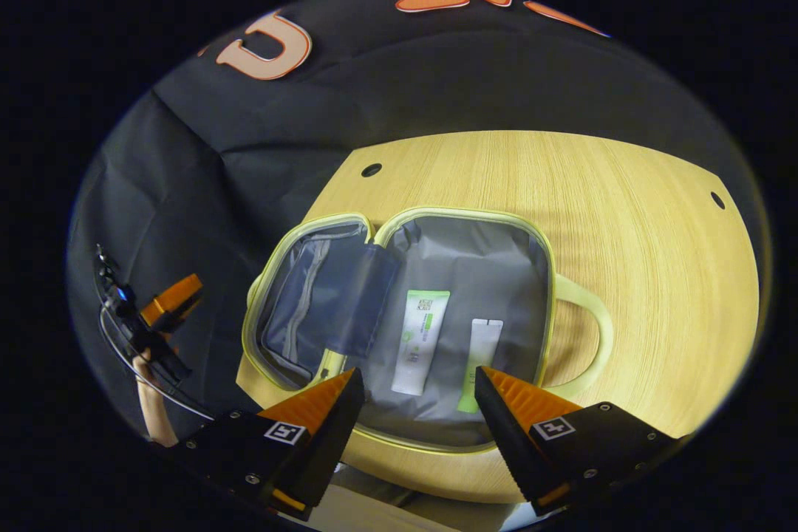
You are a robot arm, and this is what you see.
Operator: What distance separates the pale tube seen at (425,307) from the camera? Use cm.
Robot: approx. 29.8 centimeters
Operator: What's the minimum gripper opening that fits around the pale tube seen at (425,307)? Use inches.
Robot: approx. 1.7 inches
